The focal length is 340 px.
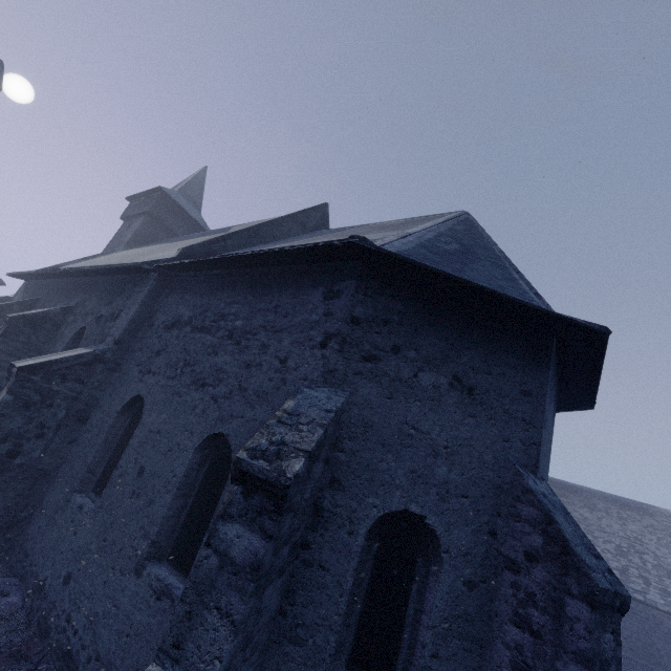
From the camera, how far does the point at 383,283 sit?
5.35m

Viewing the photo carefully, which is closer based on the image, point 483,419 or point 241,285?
point 483,419

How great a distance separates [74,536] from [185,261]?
5.60 m

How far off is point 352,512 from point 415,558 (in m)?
1.04

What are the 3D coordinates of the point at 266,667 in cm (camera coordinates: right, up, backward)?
(-76, -367, -371)

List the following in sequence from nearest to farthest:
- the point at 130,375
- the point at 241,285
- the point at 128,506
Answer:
1. the point at 128,506
2. the point at 241,285
3. the point at 130,375

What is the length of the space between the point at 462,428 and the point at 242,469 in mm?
3089

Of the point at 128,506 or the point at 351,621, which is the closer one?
the point at 351,621

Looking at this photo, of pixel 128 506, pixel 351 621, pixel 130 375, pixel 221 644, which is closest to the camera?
pixel 221 644

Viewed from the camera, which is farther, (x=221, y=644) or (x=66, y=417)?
(x=66, y=417)

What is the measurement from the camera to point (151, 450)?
595cm

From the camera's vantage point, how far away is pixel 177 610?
9.89ft

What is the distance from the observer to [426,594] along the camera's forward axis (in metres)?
4.24

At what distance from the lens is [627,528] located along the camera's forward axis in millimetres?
24031

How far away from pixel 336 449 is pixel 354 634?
2.10 m

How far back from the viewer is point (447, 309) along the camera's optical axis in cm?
535

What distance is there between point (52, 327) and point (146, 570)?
9054 mm

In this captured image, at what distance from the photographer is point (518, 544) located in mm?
4164

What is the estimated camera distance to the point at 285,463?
3406 mm

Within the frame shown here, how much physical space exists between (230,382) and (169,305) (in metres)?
3.68

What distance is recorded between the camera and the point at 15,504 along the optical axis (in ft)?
22.1

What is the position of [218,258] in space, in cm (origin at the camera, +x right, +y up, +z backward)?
(-237, 156, -679)

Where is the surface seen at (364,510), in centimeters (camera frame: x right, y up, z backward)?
(37, -224, -431)
